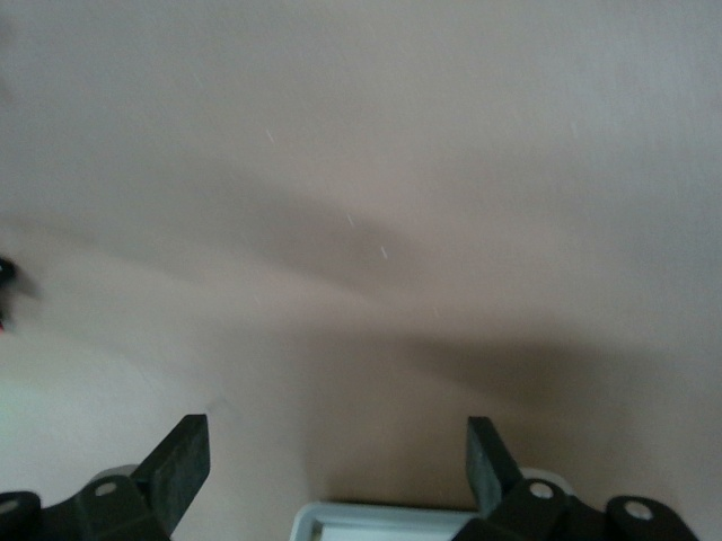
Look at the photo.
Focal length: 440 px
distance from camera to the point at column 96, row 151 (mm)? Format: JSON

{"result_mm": 237}

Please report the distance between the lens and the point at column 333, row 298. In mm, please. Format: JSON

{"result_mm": 259}

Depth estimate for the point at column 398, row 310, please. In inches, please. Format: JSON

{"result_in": 10.1}

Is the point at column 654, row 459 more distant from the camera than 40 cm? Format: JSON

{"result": false}

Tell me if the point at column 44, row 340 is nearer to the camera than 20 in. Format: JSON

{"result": true}

